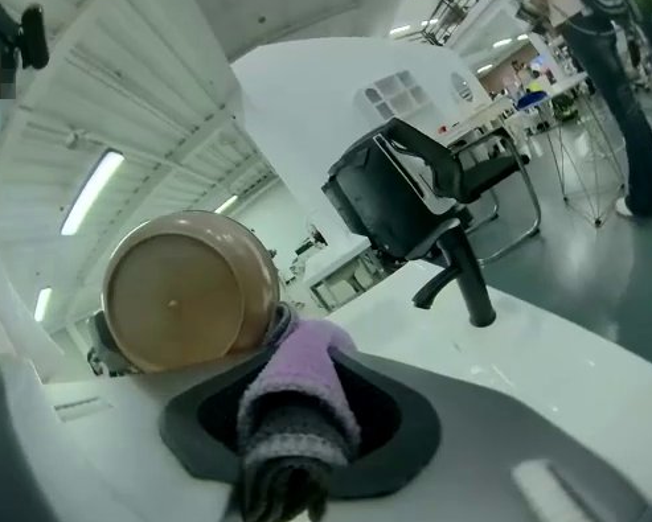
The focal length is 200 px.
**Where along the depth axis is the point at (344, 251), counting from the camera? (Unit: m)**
1.24m

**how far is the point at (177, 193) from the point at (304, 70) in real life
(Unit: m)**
2.93m

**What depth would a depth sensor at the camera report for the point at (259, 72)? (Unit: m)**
2.13m

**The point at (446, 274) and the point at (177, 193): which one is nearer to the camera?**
the point at (446, 274)

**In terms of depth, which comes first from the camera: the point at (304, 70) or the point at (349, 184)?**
the point at (349, 184)

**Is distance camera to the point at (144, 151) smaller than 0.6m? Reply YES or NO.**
NO

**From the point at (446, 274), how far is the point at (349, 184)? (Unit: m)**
1.37m

